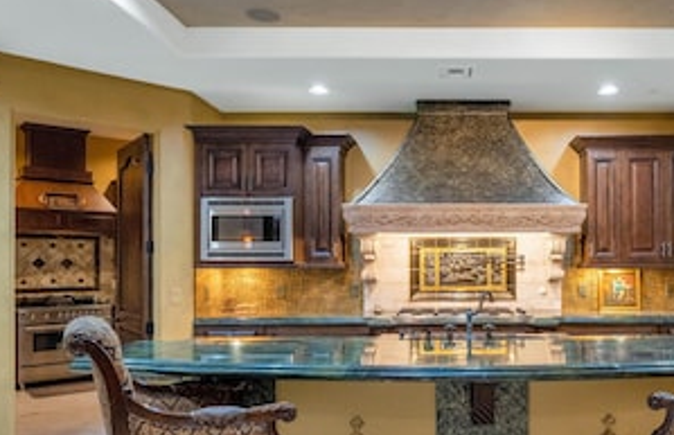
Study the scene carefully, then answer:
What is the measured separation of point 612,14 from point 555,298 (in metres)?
2.61

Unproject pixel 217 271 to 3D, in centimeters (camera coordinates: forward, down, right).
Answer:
(597, 53, -105)

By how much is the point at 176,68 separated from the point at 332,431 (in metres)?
3.06

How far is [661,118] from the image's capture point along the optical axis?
5.49 meters

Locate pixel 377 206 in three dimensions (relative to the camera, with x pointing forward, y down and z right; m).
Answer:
(5.19, -0.07, 0.37)

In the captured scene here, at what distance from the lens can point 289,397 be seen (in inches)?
105

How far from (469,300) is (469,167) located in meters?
1.23

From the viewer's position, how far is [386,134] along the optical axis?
590 centimetres

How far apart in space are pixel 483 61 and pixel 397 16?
26.2 inches

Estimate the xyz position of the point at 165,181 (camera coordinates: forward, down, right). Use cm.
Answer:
(538, -25, -133)

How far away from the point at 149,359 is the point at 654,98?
4506 mm

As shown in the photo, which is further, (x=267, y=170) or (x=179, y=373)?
(x=267, y=170)

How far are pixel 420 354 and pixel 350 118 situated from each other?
381 centimetres

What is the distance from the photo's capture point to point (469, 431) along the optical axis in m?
2.55

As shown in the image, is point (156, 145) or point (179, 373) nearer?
point (179, 373)

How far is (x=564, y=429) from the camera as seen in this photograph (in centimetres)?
249

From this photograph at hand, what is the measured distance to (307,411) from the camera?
2.66 m

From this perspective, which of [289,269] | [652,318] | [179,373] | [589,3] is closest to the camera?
[179,373]

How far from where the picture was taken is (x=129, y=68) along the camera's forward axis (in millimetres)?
4837

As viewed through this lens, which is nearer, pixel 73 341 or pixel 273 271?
pixel 73 341

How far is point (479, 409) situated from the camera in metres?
2.49

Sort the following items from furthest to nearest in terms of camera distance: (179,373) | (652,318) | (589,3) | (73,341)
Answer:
(652,318) → (589,3) → (179,373) → (73,341)

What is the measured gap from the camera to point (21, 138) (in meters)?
7.59
